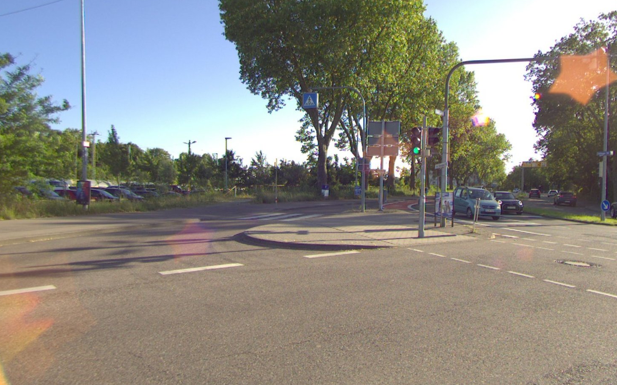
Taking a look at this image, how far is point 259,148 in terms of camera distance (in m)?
50.2

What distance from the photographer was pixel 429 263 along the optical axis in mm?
8049

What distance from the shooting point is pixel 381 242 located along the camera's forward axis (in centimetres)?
1035

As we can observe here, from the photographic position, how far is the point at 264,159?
49.3 metres

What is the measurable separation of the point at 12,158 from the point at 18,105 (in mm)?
3213

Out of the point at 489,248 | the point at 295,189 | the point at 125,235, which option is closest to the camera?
the point at 489,248

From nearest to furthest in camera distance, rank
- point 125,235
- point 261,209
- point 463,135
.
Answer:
point 125,235 → point 261,209 → point 463,135

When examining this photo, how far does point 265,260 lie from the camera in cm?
795

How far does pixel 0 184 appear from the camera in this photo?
52.4 feet

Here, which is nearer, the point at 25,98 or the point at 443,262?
the point at 443,262

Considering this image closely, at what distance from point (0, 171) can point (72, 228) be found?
293 inches

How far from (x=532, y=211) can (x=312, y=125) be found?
19709 millimetres

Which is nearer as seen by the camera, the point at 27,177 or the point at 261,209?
the point at 27,177

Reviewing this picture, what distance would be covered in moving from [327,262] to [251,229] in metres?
4.43

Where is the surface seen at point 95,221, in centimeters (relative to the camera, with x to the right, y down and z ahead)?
(-686, 90, 1343)

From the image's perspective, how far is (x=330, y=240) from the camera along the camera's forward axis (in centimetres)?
993

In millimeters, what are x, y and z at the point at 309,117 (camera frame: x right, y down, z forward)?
(121, -6732, 38970)

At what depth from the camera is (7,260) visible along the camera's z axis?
7628mm

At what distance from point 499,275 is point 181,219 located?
11.6m

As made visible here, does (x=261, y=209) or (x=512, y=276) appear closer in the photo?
(x=512, y=276)

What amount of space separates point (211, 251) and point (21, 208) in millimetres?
9627

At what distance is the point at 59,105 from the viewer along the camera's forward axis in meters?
18.0

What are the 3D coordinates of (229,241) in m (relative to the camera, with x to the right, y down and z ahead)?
(-1.97, 1.18, 10.40)
